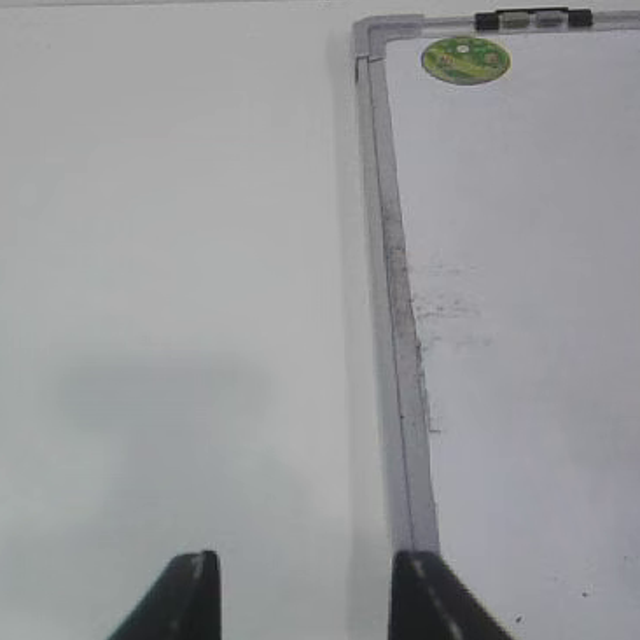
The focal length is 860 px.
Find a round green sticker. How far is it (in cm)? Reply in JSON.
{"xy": [466, 62], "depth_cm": 55.9}
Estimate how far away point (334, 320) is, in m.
0.425
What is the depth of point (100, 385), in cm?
40.7
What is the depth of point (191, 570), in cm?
10.9
